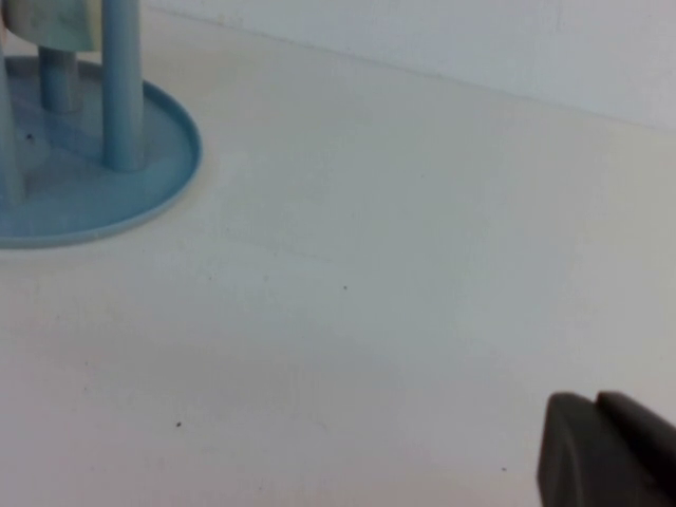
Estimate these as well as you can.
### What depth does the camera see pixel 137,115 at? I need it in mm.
roughly 367 mm

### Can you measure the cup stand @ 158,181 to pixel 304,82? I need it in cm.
roughly 18.5 cm

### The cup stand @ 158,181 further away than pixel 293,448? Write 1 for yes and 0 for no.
1

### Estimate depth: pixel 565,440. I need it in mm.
roughly 103 mm

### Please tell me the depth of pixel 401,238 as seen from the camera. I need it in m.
roughly 0.393 m

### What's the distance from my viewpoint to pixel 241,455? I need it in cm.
roughly 26.4 cm

